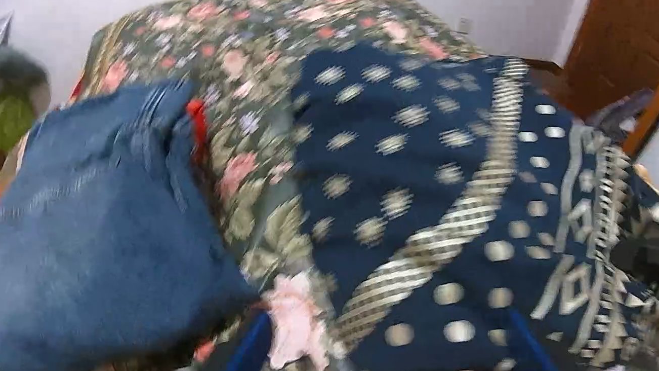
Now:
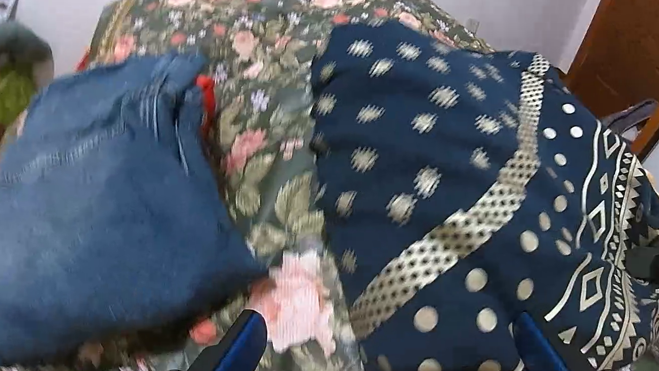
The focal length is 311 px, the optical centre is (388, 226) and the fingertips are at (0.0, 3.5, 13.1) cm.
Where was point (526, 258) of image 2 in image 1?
[497, 268]
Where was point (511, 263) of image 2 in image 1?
[482, 273]
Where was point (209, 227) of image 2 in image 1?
[204, 255]
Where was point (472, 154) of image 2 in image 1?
[437, 170]
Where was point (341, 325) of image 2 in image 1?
[333, 341]
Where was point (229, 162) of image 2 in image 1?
[222, 186]
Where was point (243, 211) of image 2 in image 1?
[237, 235]
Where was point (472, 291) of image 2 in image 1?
[444, 304]
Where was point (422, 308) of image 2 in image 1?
[393, 325]
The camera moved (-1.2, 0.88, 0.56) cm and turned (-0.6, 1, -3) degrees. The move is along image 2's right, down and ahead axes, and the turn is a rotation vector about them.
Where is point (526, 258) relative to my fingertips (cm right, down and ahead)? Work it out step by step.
In image 1: (497, 268)
Lens distortion: too large to triangulate
Depth ≈ 11.5 cm
Right of the camera ≈ 5.5 cm
Down from the camera ≈ 1.3 cm
Offset = (right, down, depth) - fingertips = (5.5, 1.3, 11.5) - (0.0, 3.5, 13.1) = (5.5, -2.2, -1.6) cm
Between the fingers? no
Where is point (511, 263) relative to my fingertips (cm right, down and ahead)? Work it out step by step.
In image 1: (482, 273)
Lens distortion: too large to triangulate
Depth ≈ 11.4 cm
Right of the camera ≈ 4.8 cm
Down from the camera ≈ 1.4 cm
Offset = (right, down, depth) - fingertips = (4.8, 1.4, 11.4) - (0.0, 3.5, 13.1) = (4.8, -2.1, -1.7) cm
Between the fingers? no
